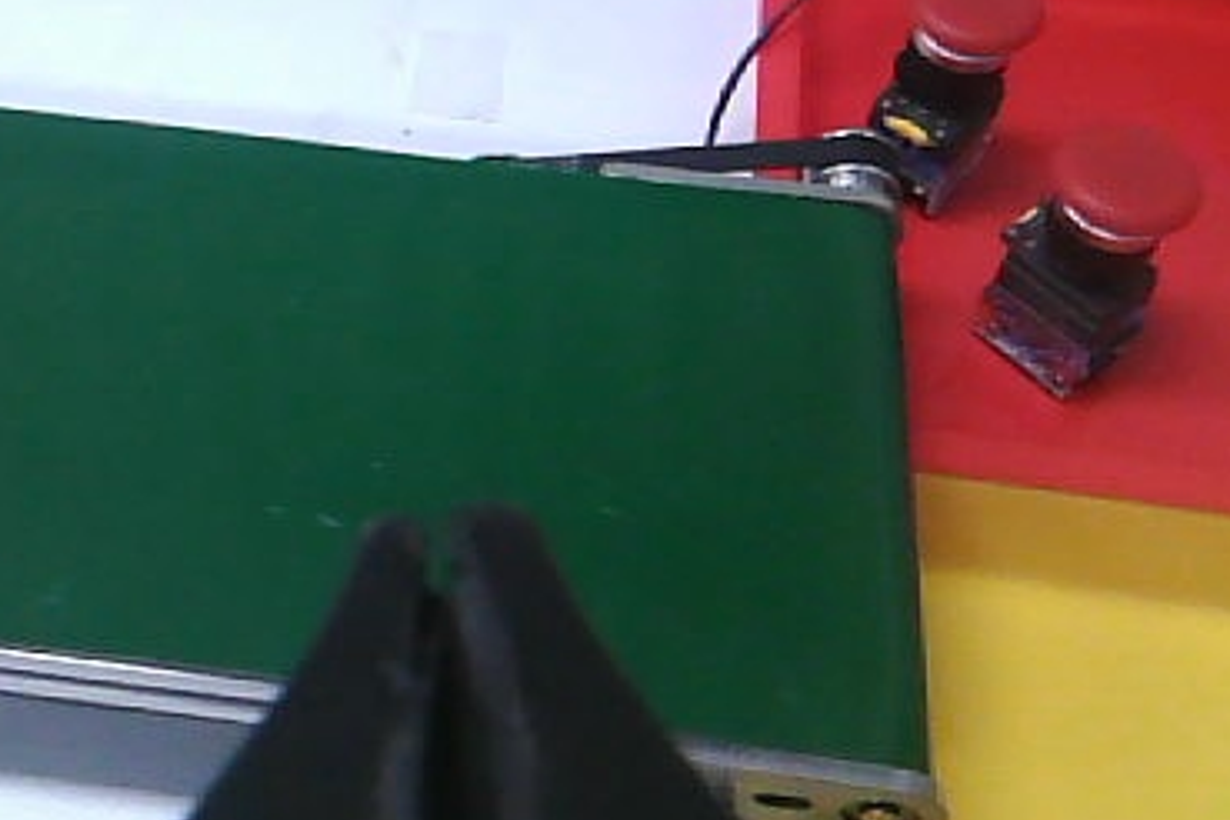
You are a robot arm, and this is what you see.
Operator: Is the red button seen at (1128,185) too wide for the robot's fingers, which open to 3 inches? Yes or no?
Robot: No.
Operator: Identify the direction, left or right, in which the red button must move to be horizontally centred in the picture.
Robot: Left.
